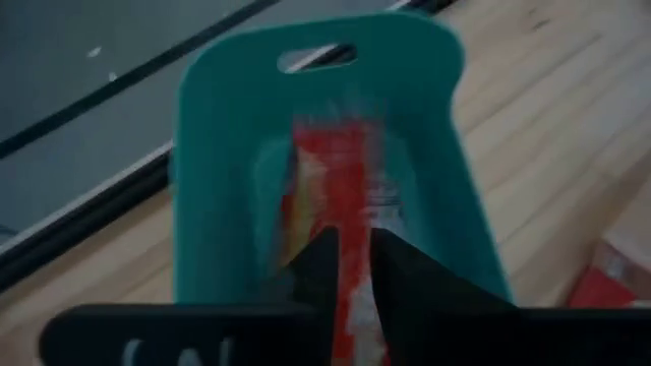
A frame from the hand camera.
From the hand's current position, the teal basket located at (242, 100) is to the left.
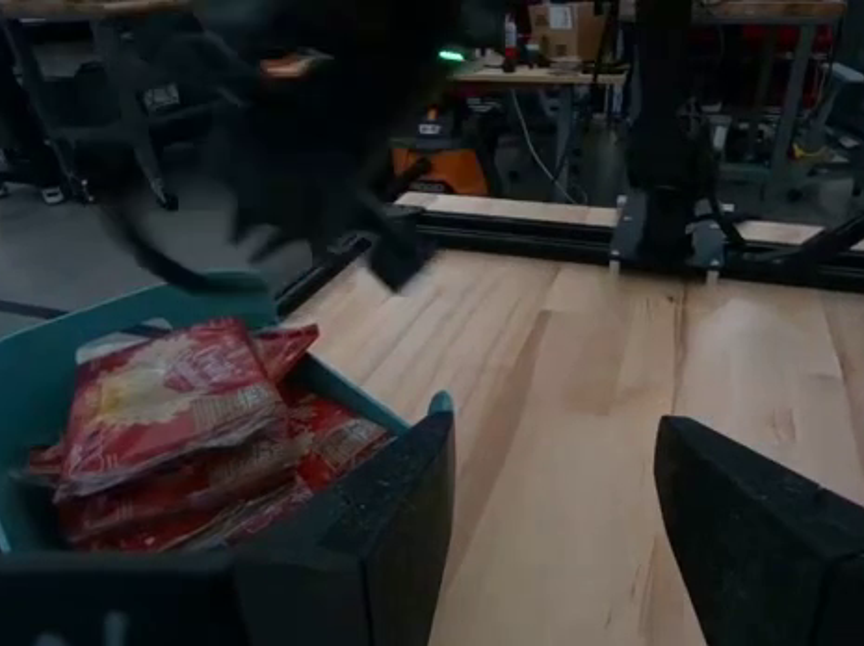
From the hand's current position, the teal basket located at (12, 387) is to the left.
